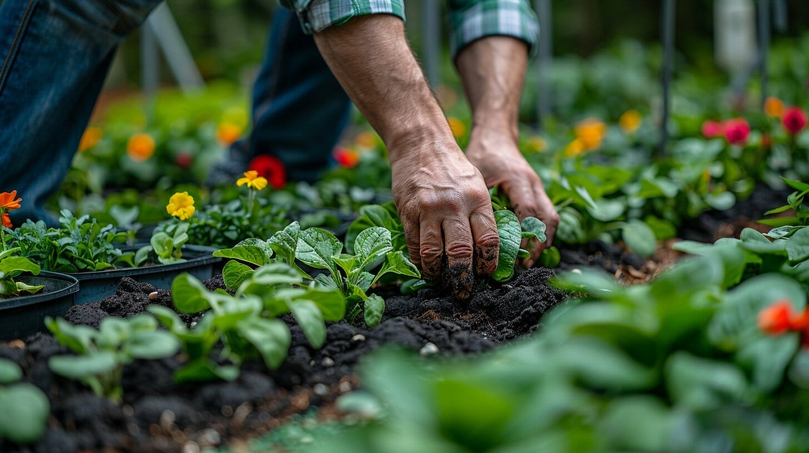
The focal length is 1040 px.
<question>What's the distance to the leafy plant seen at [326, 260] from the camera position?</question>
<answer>1144 millimetres.</answer>
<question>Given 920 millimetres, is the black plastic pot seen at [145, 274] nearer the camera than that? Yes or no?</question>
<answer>No.</answer>
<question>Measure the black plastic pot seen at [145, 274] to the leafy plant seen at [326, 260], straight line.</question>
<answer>223 millimetres.</answer>
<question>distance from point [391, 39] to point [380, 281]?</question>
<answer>289 millimetres.</answer>
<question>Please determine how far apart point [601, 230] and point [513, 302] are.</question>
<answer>355 millimetres.</answer>
